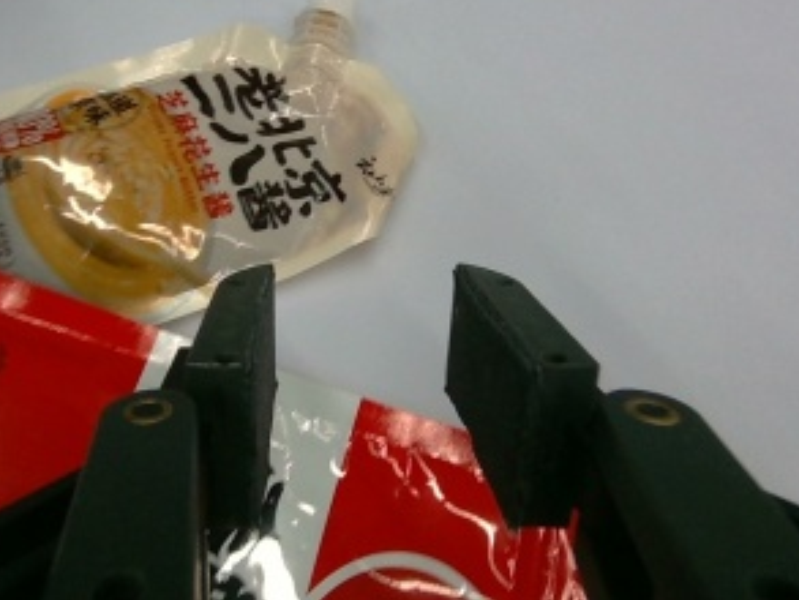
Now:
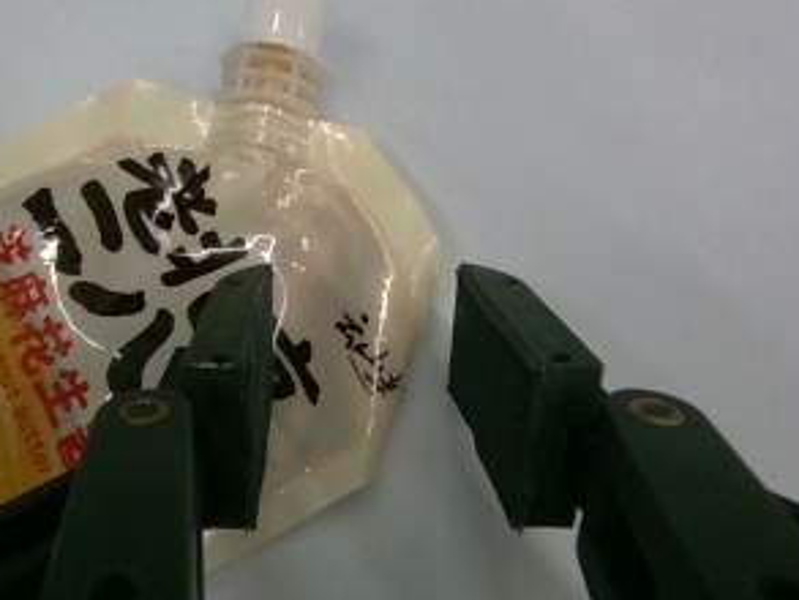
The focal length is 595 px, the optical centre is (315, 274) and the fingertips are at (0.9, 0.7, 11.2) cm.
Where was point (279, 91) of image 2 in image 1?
[329, 37]
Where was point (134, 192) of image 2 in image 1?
[241, 85]
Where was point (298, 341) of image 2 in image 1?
[333, 174]
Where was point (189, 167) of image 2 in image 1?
[272, 78]
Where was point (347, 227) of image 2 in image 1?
[365, 115]
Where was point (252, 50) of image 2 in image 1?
[314, 14]
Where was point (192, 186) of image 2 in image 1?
[273, 87]
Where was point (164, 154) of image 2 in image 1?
[258, 68]
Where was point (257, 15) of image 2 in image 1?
out of view
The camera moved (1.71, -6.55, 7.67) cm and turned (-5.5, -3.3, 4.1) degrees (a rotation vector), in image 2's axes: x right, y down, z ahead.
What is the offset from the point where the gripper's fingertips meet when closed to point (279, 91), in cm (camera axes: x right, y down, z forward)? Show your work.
Same point in image 1: (329, 37)
Lens distortion: small
With the camera's turn undone = (329, 37) rotated by (5.5, 3.3, -4.1) degrees = (345, -34)
Disparity in y = -34 - 91 = -125 px
Pixels from centre = -34 - 274 = -308 px
Depth = (focal length * move down - pixels from centre * move ahead) / disparity = (595 * (-6.55) - (-308) * 7.67) / (-125) = (-3897.25 - (-2362.36)) / (-125) = -1534.89 / (-125) = 12.3 cm
Right of the camera = (x - centre x) * depth / focal length = (279 - 315) * 12.3 / 595 = -0.7 cm
Down from the camera = (y - centre y) * depth / focal length = (91 - 274) * 12.3 / 595 = -3.8 cm
Offset = (right, down, depth) - fingertips = (-0.7, -3.8, 12.3) - (0.9, 0.7, 11.2) = (-1.6, -4.5, 1.1) cm
Between the fingers? no
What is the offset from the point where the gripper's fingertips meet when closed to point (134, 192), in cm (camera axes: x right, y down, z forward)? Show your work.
Same point in image 1: (241, 85)
Lens distortion: small
With the camera's turn undone = (241, 85) rotated by (5.5, 3.3, -4.1) degrees = (258, 26)
Disparity in y = 26 - 192 = -166 px
Pixels from centre = 26 - 274 = -248 px
Depth = (focal length * move down - pixels from centre * move ahead) / disparity = (595 * (-6.55) - (-248) * 7.67) / (-166) = (-3897.25 - (-1902.16)) / (-166) = -1995.09 / (-166) = 12.0 cm
Right of the camera = (x - centre x) * depth / focal length = (134 - 315) * 12.0 / 595 = -3.7 cm
Down from the camera = (y - centre y) * depth / focal length = (192 - 274) * 12.0 / 595 = -1.7 cm
Offset = (right, down, depth) - fingertips = (-3.7, -1.7, 12.0) - (0.9, 0.7, 11.2) = (-4.6, -2.4, 0.8) cm
Between the fingers? no
